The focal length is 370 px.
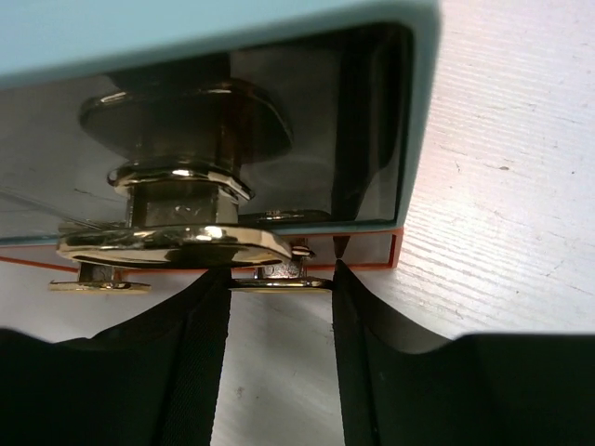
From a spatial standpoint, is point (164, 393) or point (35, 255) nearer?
point (164, 393)

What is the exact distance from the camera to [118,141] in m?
0.061

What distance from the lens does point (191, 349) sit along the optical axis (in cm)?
9.0

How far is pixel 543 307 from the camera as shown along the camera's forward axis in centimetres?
14.7

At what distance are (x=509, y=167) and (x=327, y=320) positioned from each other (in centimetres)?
10.8

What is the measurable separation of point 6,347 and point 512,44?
0.726 feet

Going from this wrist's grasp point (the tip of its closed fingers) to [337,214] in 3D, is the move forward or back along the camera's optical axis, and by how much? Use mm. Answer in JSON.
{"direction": "back", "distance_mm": 58}

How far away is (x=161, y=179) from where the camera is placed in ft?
0.219

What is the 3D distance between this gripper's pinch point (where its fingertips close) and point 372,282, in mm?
43

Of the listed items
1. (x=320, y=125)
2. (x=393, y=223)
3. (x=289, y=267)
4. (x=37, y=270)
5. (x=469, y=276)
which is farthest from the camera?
(x=37, y=270)

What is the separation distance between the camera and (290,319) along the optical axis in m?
0.169

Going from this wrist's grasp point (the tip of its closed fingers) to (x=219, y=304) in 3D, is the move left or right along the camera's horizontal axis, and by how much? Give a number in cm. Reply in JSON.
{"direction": "left", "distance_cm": 2.0}

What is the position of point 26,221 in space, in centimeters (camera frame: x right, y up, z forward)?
(-7.5, 0.2, 10.0)

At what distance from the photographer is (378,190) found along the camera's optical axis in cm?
7.8

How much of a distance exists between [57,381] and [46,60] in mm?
41

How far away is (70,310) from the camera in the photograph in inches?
7.79

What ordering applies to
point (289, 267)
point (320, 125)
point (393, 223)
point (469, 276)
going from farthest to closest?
point (469, 276)
point (289, 267)
point (393, 223)
point (320, 125)

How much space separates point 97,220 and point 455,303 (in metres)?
0.139

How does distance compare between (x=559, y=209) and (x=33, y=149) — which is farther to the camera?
(x=559, y=209)

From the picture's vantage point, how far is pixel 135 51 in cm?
4.5

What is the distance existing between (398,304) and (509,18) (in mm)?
155

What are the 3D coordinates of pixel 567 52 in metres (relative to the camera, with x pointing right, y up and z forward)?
(0.128, 0.083, 0.170)

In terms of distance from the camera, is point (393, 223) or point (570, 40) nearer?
point (393, 223)

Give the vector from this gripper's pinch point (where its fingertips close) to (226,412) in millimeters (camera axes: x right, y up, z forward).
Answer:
(-26, -67, 16)

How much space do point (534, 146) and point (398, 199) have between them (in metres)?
0.121

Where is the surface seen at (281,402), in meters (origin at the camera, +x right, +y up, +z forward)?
(-0.007, -0.077, 0.161)

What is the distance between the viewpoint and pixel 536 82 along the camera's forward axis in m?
0.170
